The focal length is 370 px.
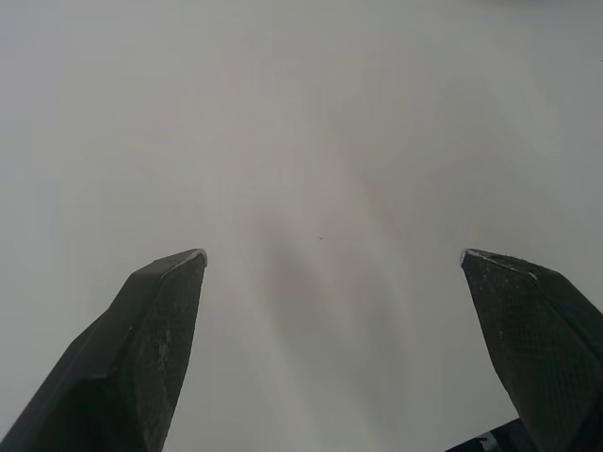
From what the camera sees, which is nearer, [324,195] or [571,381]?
[571,381]

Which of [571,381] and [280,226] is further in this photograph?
[280,226]

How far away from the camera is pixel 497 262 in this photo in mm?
85

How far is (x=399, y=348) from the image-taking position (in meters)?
0.154

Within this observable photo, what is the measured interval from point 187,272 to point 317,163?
9.5 cm

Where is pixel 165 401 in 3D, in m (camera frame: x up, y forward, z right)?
(-0.033, 0.070, -0.027)

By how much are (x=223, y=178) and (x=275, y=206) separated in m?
0.027

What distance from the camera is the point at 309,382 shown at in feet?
0.517

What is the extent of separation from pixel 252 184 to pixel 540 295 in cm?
12.3

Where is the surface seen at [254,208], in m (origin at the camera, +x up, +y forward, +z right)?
(0.008, 0.166, -0.023)

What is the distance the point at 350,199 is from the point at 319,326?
0.056m

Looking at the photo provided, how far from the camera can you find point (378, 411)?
0.153 metres

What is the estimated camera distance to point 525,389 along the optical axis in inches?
2.91

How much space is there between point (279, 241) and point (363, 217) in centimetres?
3.8

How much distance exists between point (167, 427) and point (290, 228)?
102 millimetres

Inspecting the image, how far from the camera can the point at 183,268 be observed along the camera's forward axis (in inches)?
3.24

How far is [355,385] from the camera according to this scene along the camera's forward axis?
156 mm

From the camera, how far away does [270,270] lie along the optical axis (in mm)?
163

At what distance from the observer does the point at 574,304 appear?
0.066 meters

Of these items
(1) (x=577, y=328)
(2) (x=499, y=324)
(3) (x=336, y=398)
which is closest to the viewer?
(1) (x=577, y=328)

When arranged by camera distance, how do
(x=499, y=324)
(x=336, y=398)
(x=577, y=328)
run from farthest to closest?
(x=336, y=398), (x=499, y=324), (x=577, y=328)

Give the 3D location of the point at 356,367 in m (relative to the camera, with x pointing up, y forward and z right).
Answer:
(-0.059, 0.157, 0.021)

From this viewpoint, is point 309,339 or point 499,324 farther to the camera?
point 309,339
